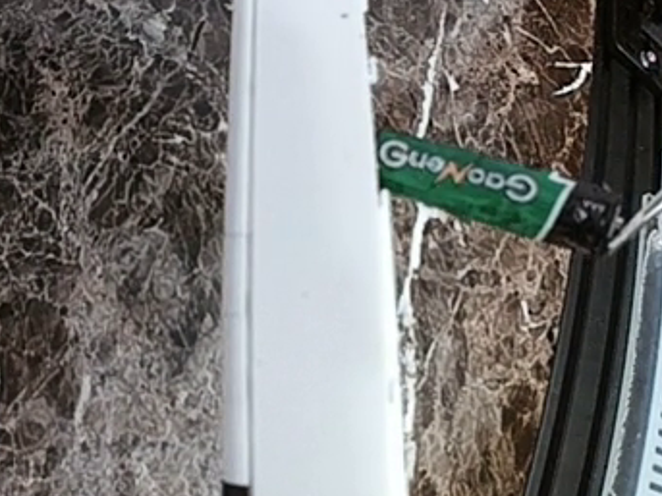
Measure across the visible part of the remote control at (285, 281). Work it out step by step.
Real span ≈ 2.3 cm
Endpoints: (225, 282), (395, 281)
Apparent span = √((395 − 225)² + (282 − 281)²) = 170 px
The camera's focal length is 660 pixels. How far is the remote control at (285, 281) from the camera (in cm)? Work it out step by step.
Depth = focal length × real span / apparent span = 660 × 2.3 / 170 = 8.9 cm
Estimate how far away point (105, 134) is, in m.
0.245
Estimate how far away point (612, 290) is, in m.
0.353
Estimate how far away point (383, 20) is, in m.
0.328
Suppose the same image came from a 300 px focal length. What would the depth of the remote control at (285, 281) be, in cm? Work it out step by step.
Depth = focal length × real span / apparent span = 300 × 2.3 / 170 = 4.1 cm
